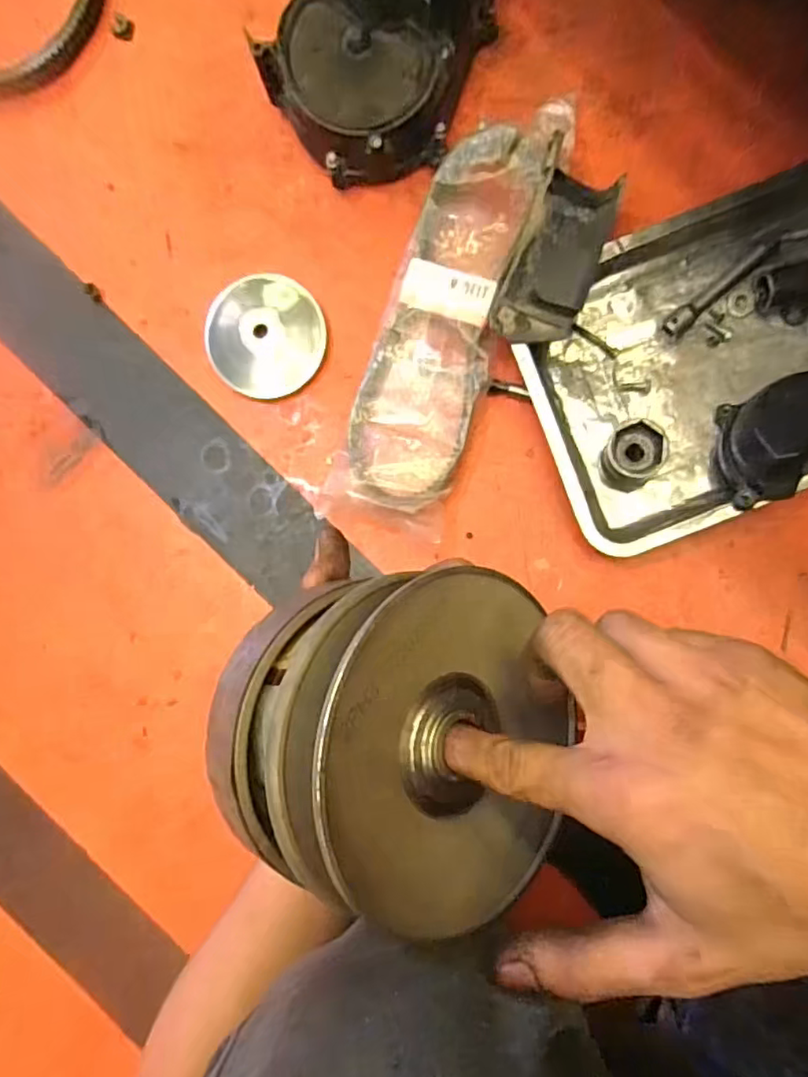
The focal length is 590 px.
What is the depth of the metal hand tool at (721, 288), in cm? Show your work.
Edge pixels: (664, 336), (776, 238)
True size parallel to the image plane ≈ 13.4 cm
Size in pixels = sqrt((776 - 664)^2 + (336 - 238)^2) = 149 px
Distance = focal length * true size / size in pixels = 590 * 13.4 / 149 = 53.1 cm
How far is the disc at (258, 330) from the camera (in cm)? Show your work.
Edge pixels: (265, 272), (265, 402)
True size parallel to the image plane ≈ 12.2 cm
Size in pixels = 402 - 272 = 130 px
Distance = focal length * true size / size in pixels = 590 * 12.2 / 130 = 55.4 cm
